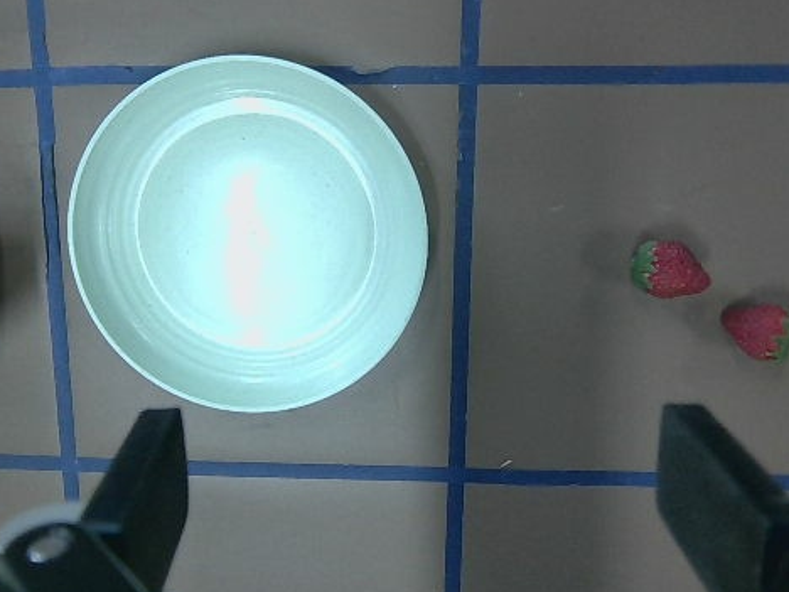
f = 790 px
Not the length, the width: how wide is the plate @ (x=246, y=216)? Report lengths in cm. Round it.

20

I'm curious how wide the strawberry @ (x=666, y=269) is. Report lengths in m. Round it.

0.04

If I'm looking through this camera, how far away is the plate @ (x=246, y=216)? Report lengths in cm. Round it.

44

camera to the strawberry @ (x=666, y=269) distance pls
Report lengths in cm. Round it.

41

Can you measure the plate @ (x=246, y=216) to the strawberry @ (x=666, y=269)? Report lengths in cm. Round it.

23

